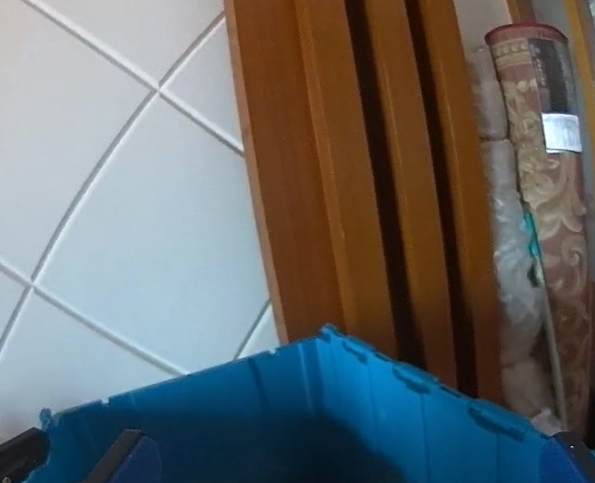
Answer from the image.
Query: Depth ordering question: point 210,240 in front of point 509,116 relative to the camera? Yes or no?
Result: Yes.
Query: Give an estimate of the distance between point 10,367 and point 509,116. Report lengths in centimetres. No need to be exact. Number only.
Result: 119
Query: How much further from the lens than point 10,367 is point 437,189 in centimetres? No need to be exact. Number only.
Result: 21
